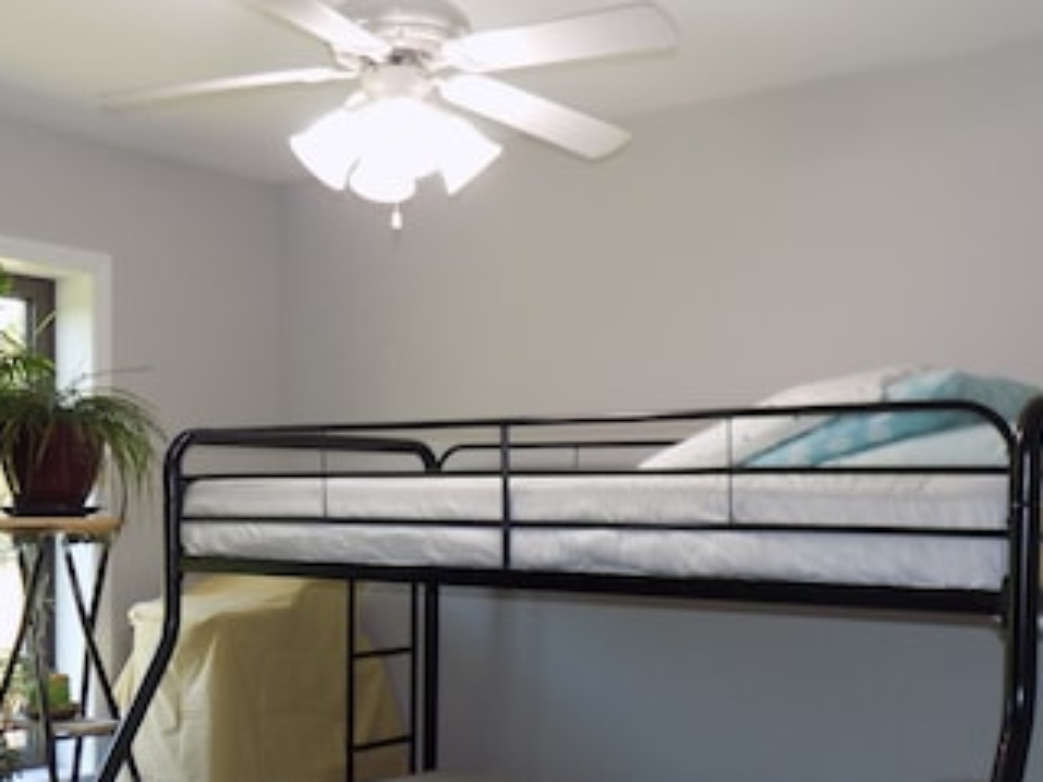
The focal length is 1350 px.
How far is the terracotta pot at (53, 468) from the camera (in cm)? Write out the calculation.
Edges: (4, 463), (102, 463)
Physical size ≈ 22.4 cm
Size in pixels = 102 − 4 = 98 px
Distance from the camera = focal length × physical size ÷ size in pixels = 1350 × 22.4 ÷ 98 = 308.6 cm
